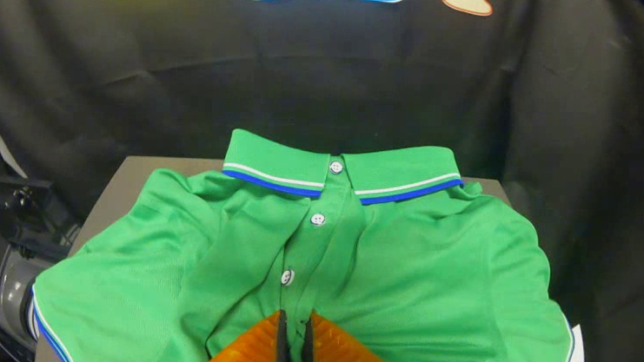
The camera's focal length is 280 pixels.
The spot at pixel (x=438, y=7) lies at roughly 535 millimeters from the camera.
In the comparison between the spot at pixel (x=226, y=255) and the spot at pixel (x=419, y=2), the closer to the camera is the spot at pixel (x=226, y=255).
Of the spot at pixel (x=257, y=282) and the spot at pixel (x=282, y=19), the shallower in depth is the spot at pixel (x=257, y=282).
